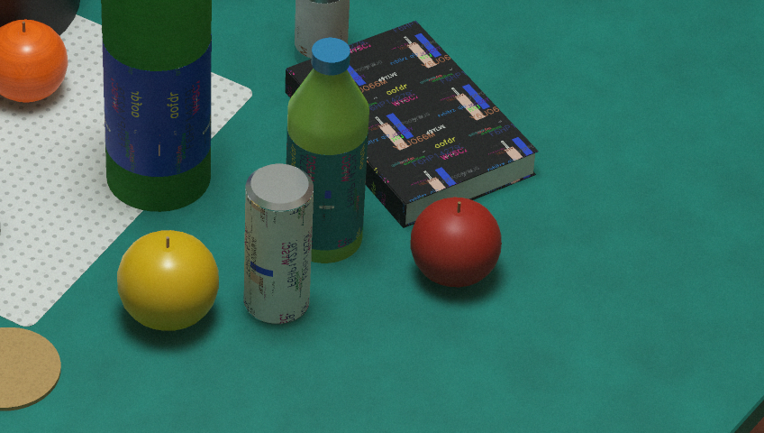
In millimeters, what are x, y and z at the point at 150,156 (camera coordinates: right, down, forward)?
(-190, -49, 2377)

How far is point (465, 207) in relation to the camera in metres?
2.342

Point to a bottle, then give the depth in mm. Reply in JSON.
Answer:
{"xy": [331, 149], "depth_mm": 2298}

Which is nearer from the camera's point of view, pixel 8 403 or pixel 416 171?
pixel 8 403

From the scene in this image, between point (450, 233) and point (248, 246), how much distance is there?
0.165 m

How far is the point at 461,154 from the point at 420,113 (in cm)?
6.1

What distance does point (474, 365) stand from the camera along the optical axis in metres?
2.310

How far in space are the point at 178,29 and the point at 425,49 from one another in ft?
1.058

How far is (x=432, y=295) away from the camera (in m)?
2.365

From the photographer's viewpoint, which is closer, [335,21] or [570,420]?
[570,420]

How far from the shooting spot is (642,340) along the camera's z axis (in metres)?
2.338

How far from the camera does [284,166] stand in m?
2.271

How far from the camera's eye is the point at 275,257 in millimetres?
2276

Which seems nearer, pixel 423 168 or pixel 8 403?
pixel 8 403

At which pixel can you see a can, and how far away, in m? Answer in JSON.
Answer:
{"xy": [277, 243], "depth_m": 2.265}

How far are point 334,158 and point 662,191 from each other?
0.320m

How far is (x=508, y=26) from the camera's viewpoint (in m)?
2.613

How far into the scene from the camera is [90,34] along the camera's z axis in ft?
8.461

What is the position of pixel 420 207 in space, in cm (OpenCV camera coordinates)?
(3.2, -0.7, 241.8)
